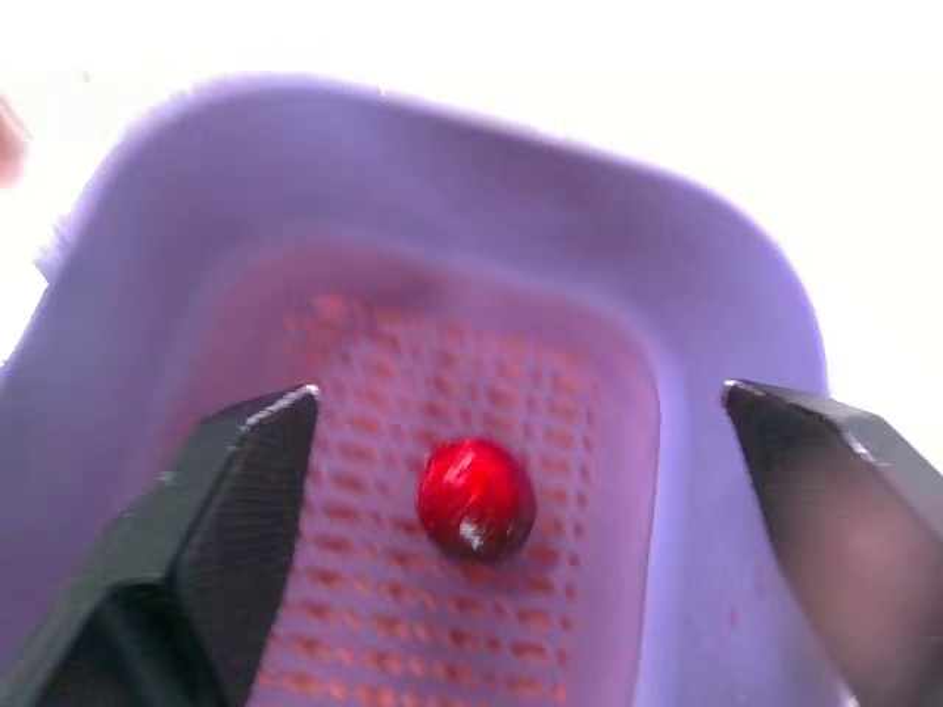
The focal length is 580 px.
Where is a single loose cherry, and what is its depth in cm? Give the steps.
Location: (475, 498)
Edges: (417, 485), (536, 514)
Size in the image = sqrt((536 - 417)^2 + (514 - 485)^2) = 122 px
Real size: about 3.2 cm
Depth = focal length * real size / size in the image = 580 * 3.2 / 122 = 15.2 cm
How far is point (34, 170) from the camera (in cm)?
16.7
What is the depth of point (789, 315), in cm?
12.7
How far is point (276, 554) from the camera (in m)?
0.08
